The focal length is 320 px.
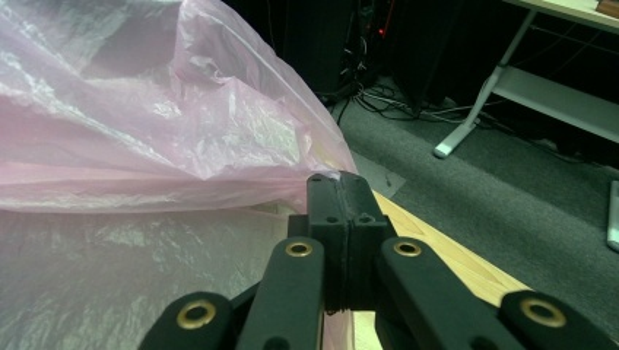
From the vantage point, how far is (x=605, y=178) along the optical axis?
1.601 m

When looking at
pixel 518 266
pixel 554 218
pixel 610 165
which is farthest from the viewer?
pixel 610 165

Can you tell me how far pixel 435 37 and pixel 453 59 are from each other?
0.171m

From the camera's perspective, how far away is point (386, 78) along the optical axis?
6.818 ft

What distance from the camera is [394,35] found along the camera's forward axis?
178.5cm

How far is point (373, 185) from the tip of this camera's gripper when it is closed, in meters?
1.286

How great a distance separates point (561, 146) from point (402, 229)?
6.019 feet

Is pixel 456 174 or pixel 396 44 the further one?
pixel 396 44

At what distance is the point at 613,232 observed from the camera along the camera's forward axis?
129.2cm

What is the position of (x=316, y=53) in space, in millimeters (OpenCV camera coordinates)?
(39, -605, 1555)

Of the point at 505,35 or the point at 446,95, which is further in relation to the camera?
the point at 446,95

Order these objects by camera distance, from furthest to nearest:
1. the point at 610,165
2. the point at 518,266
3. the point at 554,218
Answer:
the point at 610,165, the point at 554,218, the point at 518,266

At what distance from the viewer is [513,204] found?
138.3 centimetres

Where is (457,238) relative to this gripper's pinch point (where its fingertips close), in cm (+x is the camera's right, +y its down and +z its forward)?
(56.8, 23.3, 110.6)

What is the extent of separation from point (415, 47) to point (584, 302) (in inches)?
49.64

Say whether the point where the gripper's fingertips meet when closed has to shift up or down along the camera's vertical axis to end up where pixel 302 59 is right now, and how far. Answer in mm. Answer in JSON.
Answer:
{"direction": "up", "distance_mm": 597}

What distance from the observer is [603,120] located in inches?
54.75

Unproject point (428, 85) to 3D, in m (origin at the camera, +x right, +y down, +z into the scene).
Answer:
(0.564, -0.426, 1.481)

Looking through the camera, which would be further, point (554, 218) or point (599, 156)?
point (599, 156)

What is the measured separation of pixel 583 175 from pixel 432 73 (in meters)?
0.965

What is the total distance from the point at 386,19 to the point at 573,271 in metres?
1.492

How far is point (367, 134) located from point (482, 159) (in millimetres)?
592

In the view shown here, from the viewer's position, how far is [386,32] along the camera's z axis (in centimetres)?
184.2

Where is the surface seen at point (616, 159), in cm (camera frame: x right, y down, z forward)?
(152.5, -8.1, 155.8)

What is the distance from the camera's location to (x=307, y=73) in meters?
1.638

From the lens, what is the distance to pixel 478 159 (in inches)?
62.38
